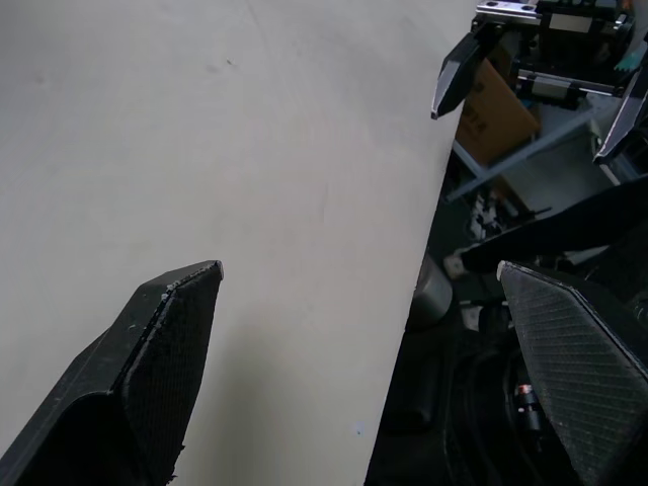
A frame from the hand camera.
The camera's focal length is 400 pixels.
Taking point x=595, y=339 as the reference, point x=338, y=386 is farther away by 7.5cm.
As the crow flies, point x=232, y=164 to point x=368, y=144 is 9.3cm.
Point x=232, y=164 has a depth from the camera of 15.5cm.
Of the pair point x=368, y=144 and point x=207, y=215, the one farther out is point x=368, y=144.
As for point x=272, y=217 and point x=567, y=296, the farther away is point x=272, y=217.
